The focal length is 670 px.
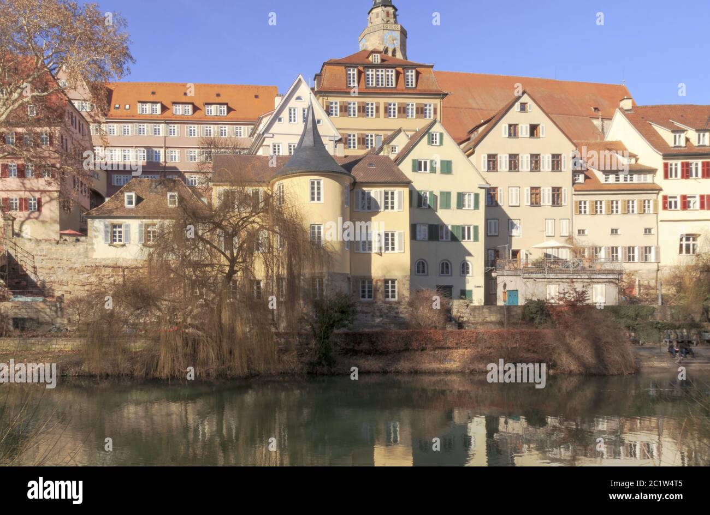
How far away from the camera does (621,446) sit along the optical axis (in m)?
16.8

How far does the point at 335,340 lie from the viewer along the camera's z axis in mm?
30172

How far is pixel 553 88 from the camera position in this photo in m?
68.5

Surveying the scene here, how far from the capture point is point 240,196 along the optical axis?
2645cm

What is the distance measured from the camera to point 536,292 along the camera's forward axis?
3906cm

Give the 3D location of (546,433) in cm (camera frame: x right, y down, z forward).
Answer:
(537, 495, 1878)

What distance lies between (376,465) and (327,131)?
114ft

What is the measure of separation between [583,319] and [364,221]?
13107 millimetres

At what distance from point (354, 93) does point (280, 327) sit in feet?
95.0

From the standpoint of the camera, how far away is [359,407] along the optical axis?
22.7 meters

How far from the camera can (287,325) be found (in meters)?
26.7

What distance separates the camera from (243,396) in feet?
79.0

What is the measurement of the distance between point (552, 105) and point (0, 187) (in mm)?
47530

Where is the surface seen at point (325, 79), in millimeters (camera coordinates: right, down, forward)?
(-2257, -13772, 51812)

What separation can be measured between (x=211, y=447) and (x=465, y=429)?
7.26 metres

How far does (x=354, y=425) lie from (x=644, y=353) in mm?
18715

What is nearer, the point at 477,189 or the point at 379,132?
the point at 477,189

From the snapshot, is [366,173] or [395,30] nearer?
[366,173]

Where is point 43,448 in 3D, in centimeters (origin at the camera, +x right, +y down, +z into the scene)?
(-707, 434, 1525)

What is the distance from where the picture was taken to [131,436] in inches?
699
